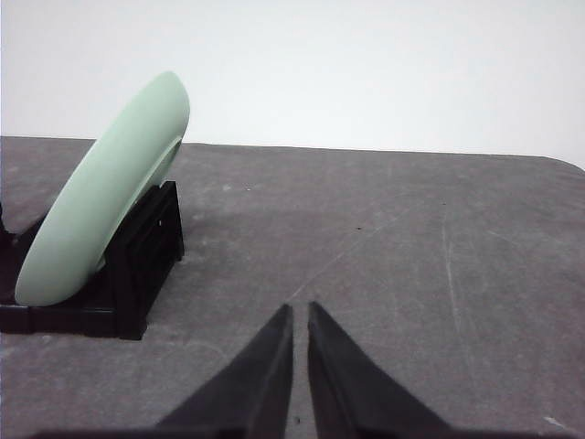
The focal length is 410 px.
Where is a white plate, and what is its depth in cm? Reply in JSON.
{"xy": [129, 160], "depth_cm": 23.7}
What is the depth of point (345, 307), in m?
0.342
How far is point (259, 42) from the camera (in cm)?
65.3
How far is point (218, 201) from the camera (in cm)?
51.3
